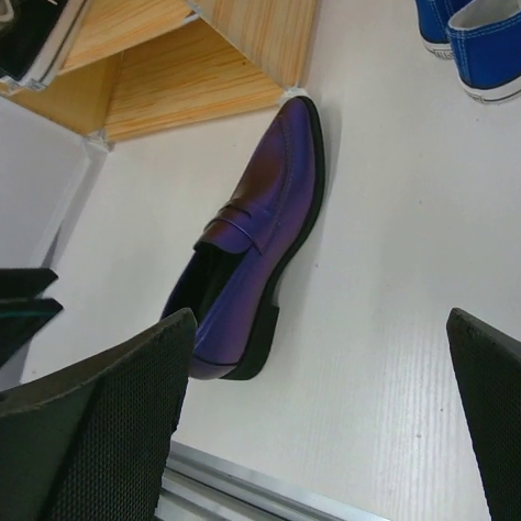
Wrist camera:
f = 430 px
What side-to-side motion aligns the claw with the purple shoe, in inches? 2.7 inches left.
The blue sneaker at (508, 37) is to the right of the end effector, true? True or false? True.
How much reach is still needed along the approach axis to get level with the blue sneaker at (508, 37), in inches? 10.2 inches in the pointing direction.
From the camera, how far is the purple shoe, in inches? Around 15.1 inches.
